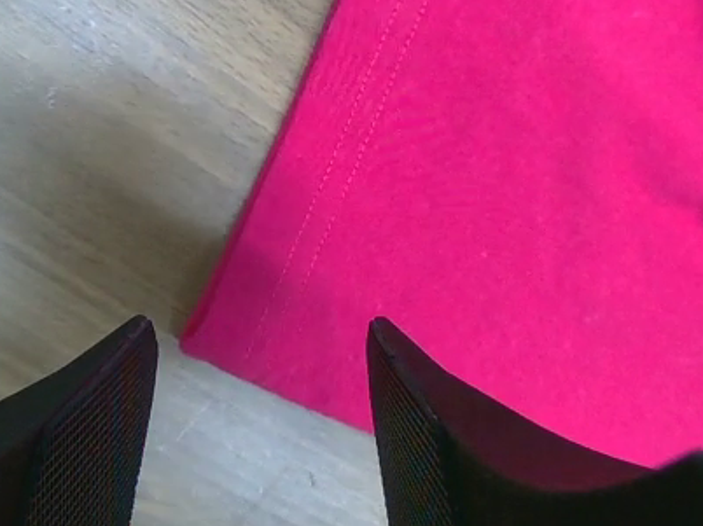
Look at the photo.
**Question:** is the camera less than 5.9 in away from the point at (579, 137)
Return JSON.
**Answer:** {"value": false}

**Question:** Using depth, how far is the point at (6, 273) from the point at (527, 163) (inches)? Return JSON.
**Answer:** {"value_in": 5.6}

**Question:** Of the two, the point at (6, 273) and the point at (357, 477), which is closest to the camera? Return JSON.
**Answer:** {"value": "point at (6, 273)"}

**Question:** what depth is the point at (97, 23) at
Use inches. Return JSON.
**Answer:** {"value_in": 5.9}

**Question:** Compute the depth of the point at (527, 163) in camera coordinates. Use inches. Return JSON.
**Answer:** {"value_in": 7.8}

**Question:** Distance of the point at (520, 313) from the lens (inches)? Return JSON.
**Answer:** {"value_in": 8.2}

